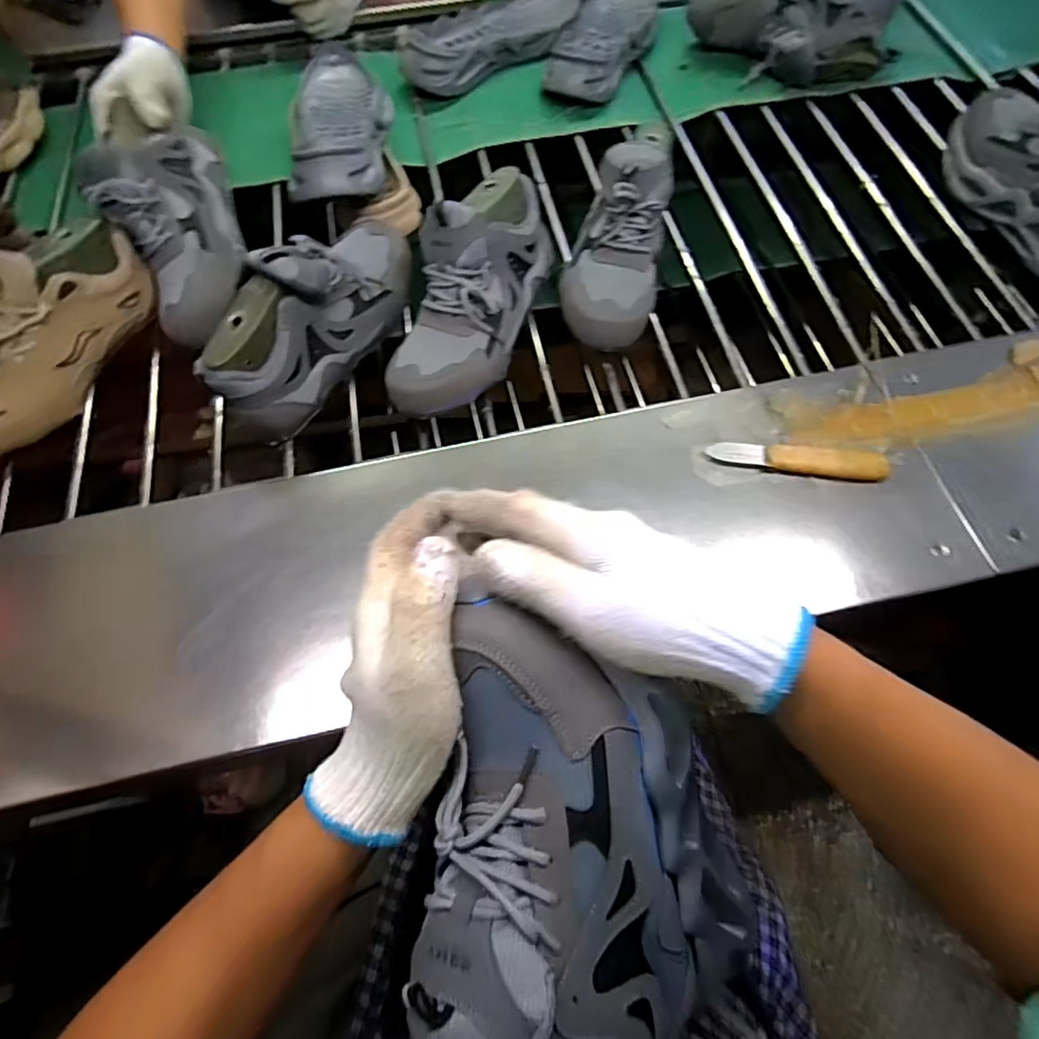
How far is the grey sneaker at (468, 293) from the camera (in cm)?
59.2
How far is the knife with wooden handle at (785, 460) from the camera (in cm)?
54.2
